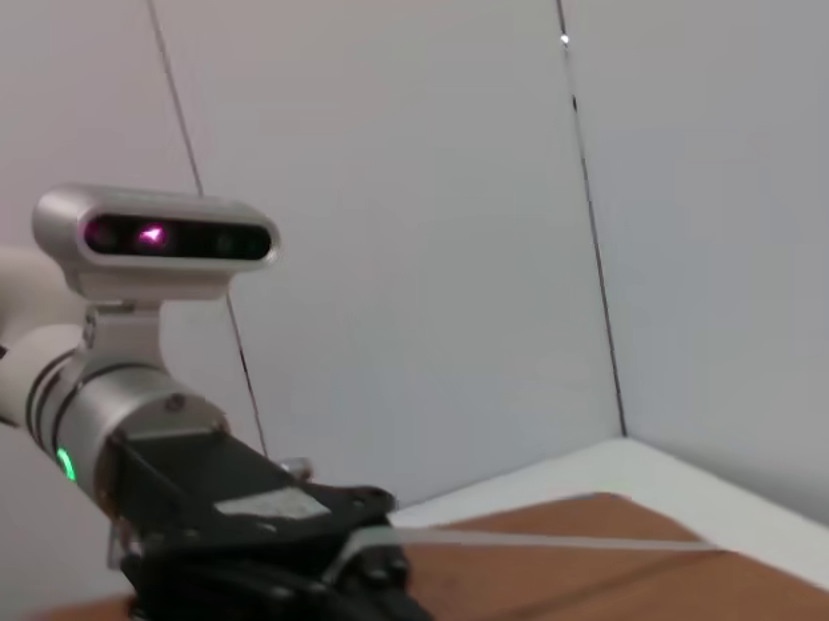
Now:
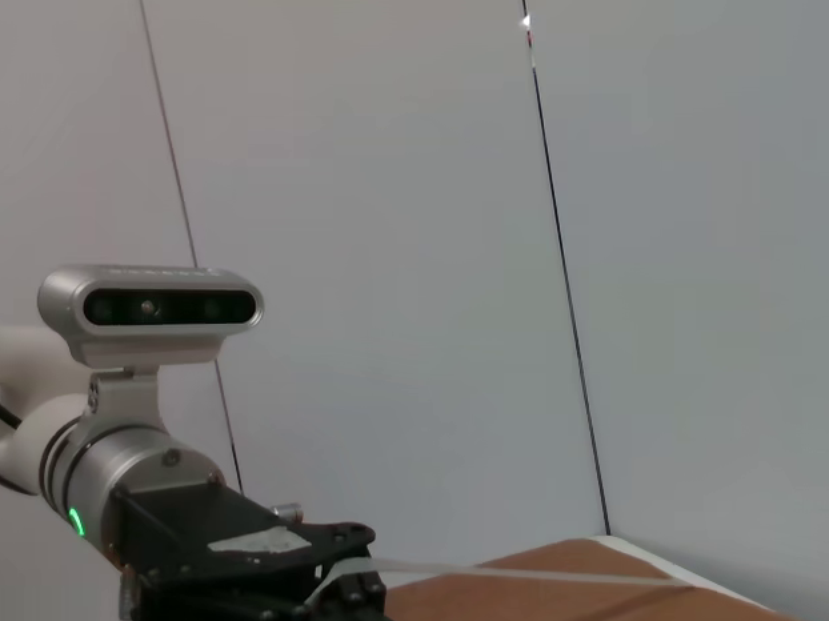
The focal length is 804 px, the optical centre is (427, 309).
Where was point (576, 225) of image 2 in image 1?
[593, 120]
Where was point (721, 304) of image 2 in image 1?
[747, 197]
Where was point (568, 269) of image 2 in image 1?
[585, 168]
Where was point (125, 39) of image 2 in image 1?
out of view
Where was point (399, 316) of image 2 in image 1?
[409, 222]
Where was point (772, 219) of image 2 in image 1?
[804, 102]
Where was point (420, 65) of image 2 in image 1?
out of view
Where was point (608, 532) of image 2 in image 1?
[624, 433]
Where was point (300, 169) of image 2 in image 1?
[299, 68]
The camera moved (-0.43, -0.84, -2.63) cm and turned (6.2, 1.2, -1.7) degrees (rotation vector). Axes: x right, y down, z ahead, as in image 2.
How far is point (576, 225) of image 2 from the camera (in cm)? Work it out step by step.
Match in image 1: (593, 120)
Lens distortion: small
Without the rotation = (593, 120) rotated by (-6.2, -1.2, 1.7) degrees = (577, 215)
Disparity in y = 215 - 225 = -10 px
Pixels from centre = 215 - 309 = -94 px
Depth = (focal length · move down - pixels from centre · move ahead) / disparity = (804 · (-0.84) - (-94) · (-2.63)) / (-10) = (-675.36 - 247.22) / (-10) = -922.58 / (-10) = 92.3 cm
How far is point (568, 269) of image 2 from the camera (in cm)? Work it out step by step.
Match in image 1: (585, 168)
Lens distortion: small
Without the rotation = (585, 168) rotated by (-6.2, -1.2, 1.7) degrees = (568, 261)
Disparity in y = 261 - 269 = -8 px, too small to triangulate
Depth ≈ 95.7 cm
